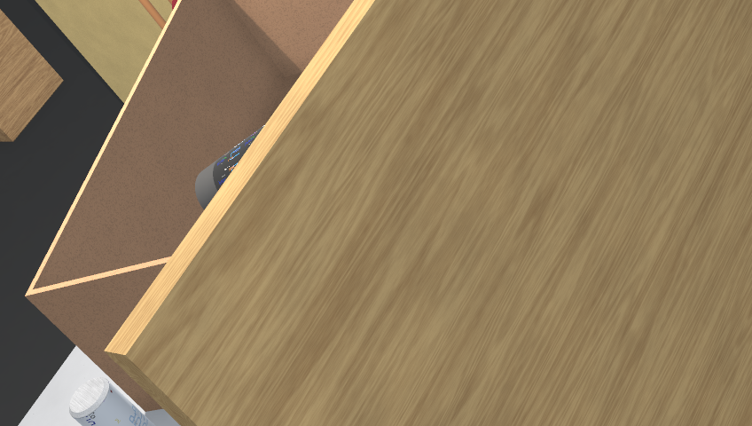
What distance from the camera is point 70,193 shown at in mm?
3848

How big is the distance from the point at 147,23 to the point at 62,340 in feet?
2.739

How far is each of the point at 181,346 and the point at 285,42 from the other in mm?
1224

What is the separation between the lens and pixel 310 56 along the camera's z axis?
1937 millimetres

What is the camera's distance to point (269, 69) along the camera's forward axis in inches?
76.73

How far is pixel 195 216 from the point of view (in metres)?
1.742

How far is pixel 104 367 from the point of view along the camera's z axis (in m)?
1.551

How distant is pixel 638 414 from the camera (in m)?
1.080

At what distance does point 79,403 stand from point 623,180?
0.680 m

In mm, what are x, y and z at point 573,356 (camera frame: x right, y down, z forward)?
(148, 107, 1013)

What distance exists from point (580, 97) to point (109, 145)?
2.573ft

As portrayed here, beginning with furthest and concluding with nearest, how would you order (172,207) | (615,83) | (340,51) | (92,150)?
(92,150) → (172,207) → (615,83) → (340,51)

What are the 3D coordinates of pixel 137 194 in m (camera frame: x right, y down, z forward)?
(-0.293, -0.022, 1.655)

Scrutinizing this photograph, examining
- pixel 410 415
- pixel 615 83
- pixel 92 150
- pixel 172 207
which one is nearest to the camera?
pixel 410 415

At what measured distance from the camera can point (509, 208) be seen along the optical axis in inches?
37.44

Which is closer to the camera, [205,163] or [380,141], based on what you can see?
[380,141]

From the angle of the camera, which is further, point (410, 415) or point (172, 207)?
point (172, 207)

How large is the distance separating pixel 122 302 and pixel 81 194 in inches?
7.46

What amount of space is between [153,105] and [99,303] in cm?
35.1

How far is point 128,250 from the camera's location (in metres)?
1.622

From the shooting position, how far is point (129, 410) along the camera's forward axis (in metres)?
1.456

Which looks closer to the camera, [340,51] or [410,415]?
[340,51]

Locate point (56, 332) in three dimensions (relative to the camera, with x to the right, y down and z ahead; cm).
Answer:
(-79.7, 29.8, 337.0)
